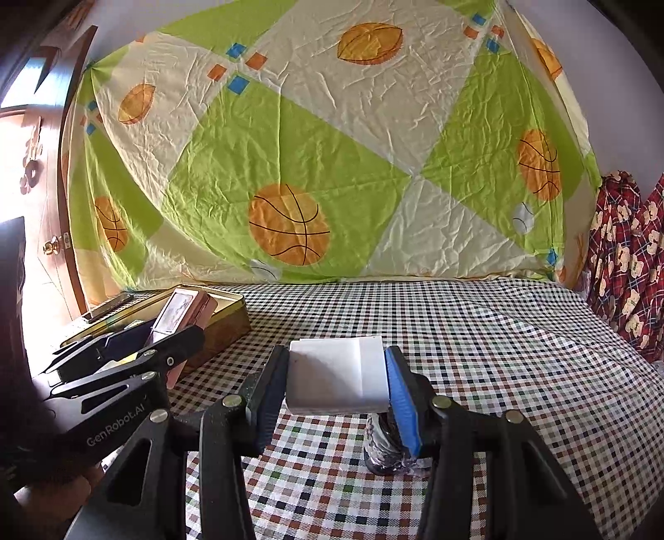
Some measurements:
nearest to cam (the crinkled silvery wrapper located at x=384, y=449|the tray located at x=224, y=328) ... The crinkled silvery wrapper
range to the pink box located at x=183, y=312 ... 6 inches
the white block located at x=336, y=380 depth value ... 4 inches
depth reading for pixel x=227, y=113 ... 15 inches
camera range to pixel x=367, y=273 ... 19 inches
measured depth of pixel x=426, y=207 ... 17 inches
